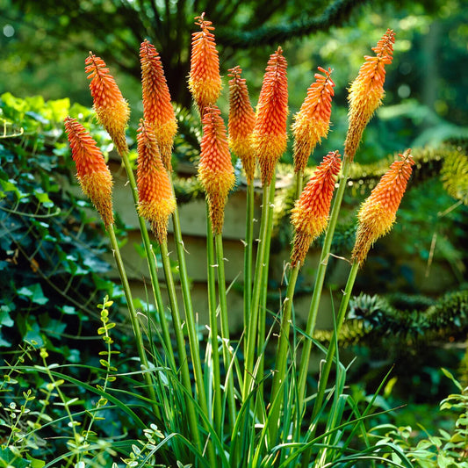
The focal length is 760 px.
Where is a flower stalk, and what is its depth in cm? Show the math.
Pixel: (104, 206)
Edge pixels: (75, 119), (159, 414)
Apparent size = √((159 - 75)² + (414 - 119)²) = 307 px
Real size ≈ 56.1 cm
Distance = focal length × real size / apparent size = 760 × 56.1 / 307 = 138.9 cm
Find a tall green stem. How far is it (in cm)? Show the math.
Pixel: (191, 322)
Edge pixels: (176, 206), (212, 461)
Apparent size = √((212 - 176)² + (461 - 206)²) = 258 px
Real size ≈ 49.1 cm
Distance = focal length × real size / apparent size = 760 × 49.1 / 258 = 144.6 cm
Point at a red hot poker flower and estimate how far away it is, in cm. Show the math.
Pixel: (271, 116)
Edge pixels: (264, 184), (278, 47)
Apparent size = √((278 - 264)² + (184 - 47)²) = 138 px
Real size ≈ 25.5 cm
Distance = focal length × real size / apparent size = 760 × 25.5 / 138 = 140.4 cm
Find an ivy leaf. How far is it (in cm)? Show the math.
Pixel: (33, 293)
Edge pixels: (18, 289), (48, 299)
Apparent size = √((48 - 18)² + (299 - 289)²) = 32 px
Real size ≈ 7.8 cm
Distance = focal length × real size / apparent size = 760 × 7.8 / 32 = 185.2 cm
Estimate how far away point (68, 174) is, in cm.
220.1
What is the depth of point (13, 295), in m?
1.865
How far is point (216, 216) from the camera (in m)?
1.431
